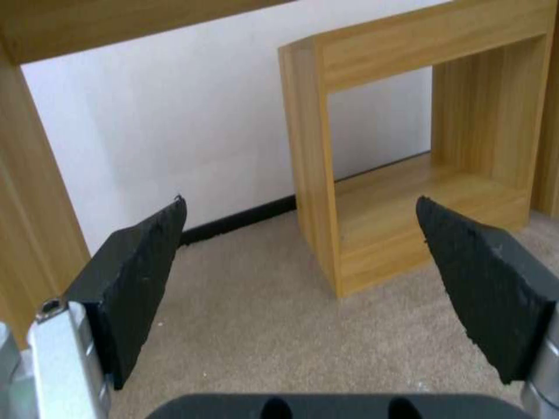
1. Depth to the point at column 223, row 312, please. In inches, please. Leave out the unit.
30.0
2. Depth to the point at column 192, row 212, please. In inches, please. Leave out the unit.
42.0
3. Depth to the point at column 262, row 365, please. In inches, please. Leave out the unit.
23.8
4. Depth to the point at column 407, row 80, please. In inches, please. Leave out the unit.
43.2
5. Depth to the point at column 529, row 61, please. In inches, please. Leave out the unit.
26.7
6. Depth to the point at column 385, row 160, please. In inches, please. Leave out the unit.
45.8
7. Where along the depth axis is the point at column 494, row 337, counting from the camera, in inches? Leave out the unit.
3.3
